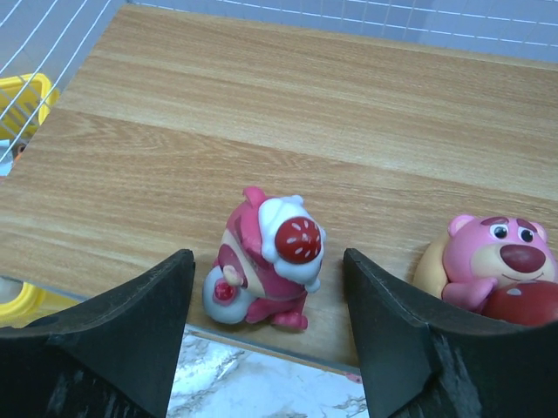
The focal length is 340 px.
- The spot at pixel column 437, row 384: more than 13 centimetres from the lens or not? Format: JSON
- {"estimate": false}
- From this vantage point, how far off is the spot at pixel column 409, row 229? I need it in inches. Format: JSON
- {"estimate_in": 6.2}
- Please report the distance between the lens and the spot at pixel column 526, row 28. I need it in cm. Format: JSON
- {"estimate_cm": 18.7}
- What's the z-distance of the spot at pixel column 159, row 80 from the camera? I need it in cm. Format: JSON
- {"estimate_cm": 20.2}
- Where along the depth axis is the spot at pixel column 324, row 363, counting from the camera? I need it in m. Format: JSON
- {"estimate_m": 0.140}
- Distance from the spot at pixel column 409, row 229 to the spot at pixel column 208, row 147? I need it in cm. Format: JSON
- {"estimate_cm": 10.9}
